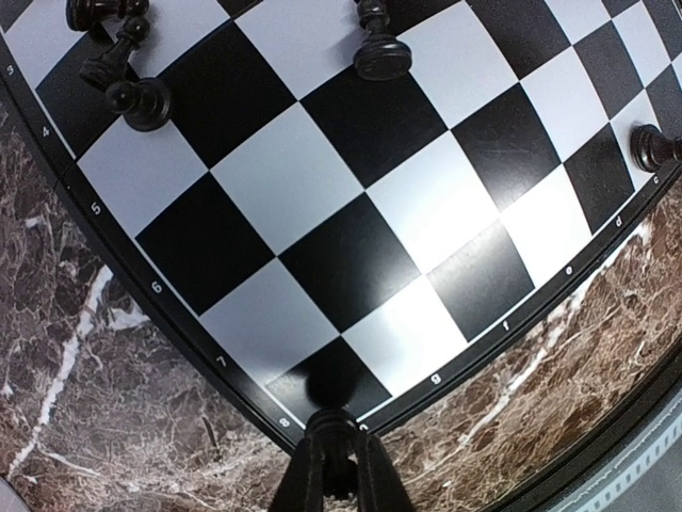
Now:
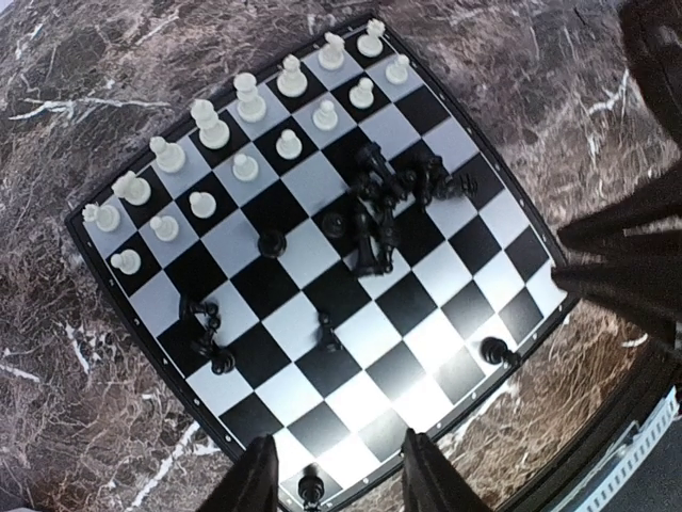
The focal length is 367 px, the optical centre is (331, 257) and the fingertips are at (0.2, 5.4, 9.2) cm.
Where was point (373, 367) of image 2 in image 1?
[467, 128]
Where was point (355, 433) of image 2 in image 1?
[425, 274]
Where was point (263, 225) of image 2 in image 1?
out of view
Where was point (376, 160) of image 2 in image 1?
out of view
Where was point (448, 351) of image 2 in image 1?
[586, 128]
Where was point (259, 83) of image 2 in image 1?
out of view
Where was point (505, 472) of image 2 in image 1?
[617, 368]
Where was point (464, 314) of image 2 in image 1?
[606, 69]
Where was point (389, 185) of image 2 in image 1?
out of view
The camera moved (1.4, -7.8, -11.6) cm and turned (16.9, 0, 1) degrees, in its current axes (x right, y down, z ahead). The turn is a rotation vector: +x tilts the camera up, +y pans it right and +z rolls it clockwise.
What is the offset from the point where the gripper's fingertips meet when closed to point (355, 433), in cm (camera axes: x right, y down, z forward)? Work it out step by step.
Same point in image 1: (425, 274)
Lens distortion: large, but it mostly cancels out here
With the camera's turn undone = (425, 274) rotated by (-16.9, 0, -1) degrees = (432, 386)
Shift in x = 432 − 355 = 77 px
Pixels from centre = 432 − 331 = 101 px
Depth = (focal length × move right − pixels from centre × move ahead) / shift = (367 × 1.4 − 101 × (-11.6)) / 77 = (513.8 − (-1171.6)) / 77 = 1685.4 / 77 = 21.9 cm
Right of the camera ≈ 1.5 cm
Down from the camera ≈ 11.5 cm
From the fingertips = (right, down, depth) − fingertips = (1.5, 11.5, 21.9) − (0.2, 5.4, 9.2) = (1.3, 6.1, 12.7) cm
If I closed now, would that point be between the fingertips? no
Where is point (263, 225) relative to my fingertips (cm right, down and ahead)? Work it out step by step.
Same point in image 1: out of view, so can't triangulate
Depth ≈ 22.3 cm
Right of the camera = (x − centre x) × depth / focal length = (263 − 331) × 22.3 / 367 = -4.1 cm
Down from the camera = (y − centre y) × depth / focal length = (225 − 257) × 22.3 / 367 = -1.9 cm
From the fingertips = (right, down, depth) − fingertips = (-4.1, -1.9, 22.3) − (0.2, 5.4, 9.2) = (-4.3, -7.3, 13.1) cm
If I closed now, would that point be between the fingertips? no
